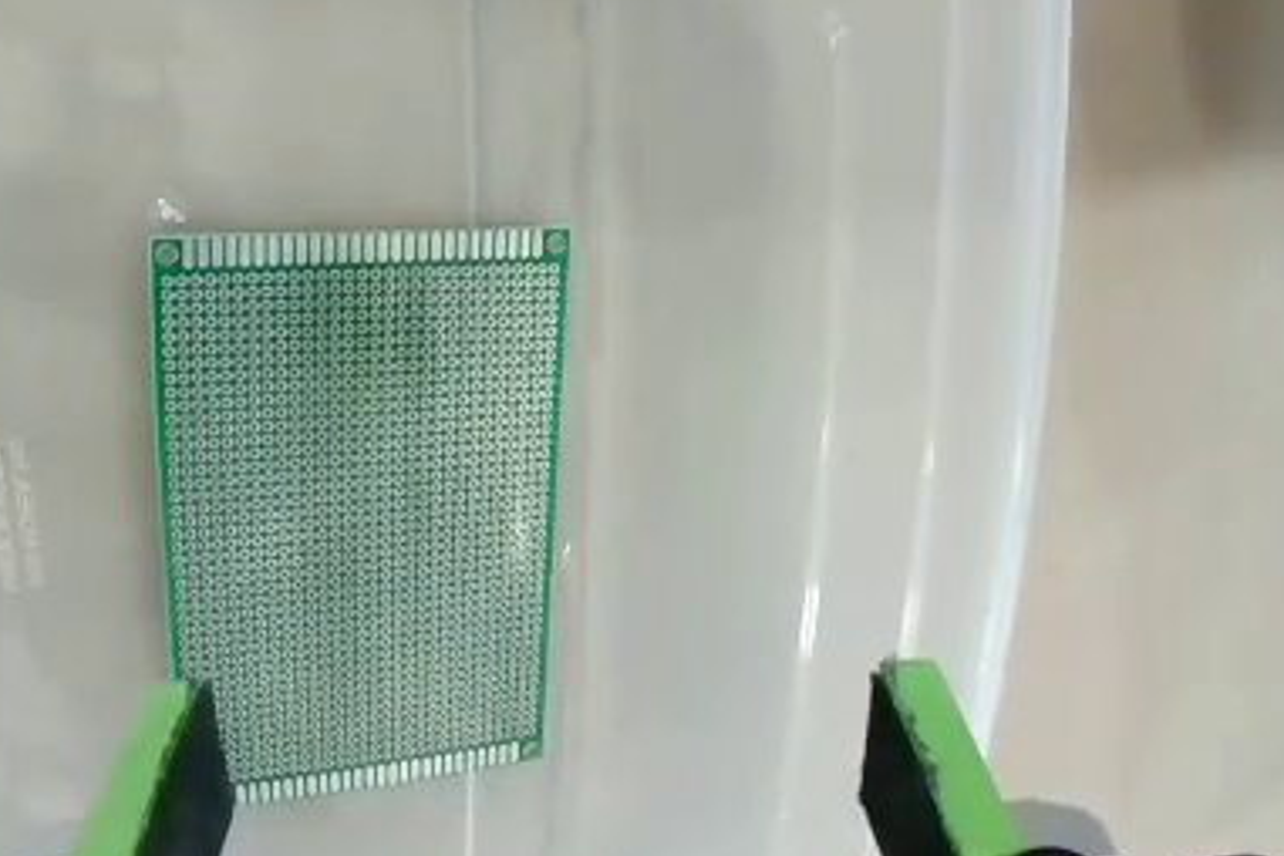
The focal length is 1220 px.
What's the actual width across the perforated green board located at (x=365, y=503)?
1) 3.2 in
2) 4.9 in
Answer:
1) 3.2 in
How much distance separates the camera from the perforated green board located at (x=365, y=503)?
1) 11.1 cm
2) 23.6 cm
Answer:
2) 23.6 cm
